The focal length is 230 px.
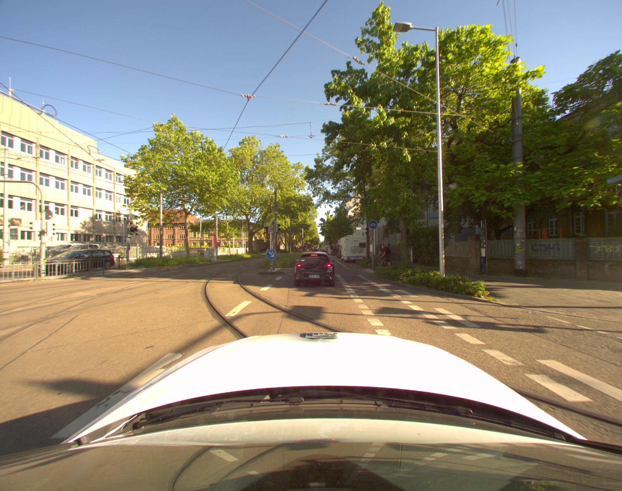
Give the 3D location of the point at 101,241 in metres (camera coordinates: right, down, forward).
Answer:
(-46.02, -0.62, 50.09)

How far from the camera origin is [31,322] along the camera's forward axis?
17.0 ft

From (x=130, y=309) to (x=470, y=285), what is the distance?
397 inches

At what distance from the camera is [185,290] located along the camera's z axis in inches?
350

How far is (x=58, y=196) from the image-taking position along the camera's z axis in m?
41.7

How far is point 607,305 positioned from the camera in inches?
242

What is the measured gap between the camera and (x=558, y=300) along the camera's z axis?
681cm

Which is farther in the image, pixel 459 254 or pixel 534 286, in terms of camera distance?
pixel 459 254

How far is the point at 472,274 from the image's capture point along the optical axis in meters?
12.5

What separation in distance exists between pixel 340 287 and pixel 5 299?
1140 cm

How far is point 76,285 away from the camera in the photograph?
10.7 meters

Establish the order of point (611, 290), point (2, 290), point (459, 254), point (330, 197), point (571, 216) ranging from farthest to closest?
point (571, 216) → point (330, 197) → point (459, 254) → point (2, 290) → point (611, 290)

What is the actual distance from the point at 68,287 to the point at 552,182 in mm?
21258

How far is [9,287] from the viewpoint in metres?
10.2

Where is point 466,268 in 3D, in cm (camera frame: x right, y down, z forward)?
(879, 139, 1353)

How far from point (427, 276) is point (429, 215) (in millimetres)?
28980

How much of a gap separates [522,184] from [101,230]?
222ft

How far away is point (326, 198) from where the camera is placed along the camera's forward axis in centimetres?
2252

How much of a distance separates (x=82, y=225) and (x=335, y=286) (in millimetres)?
59273

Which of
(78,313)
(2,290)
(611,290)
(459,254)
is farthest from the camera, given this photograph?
(459,254)

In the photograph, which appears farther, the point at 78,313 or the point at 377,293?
the point at 377,293

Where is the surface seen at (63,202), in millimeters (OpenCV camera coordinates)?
(-46011, -7566, 42547)

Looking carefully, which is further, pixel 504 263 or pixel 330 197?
pixel 330 197
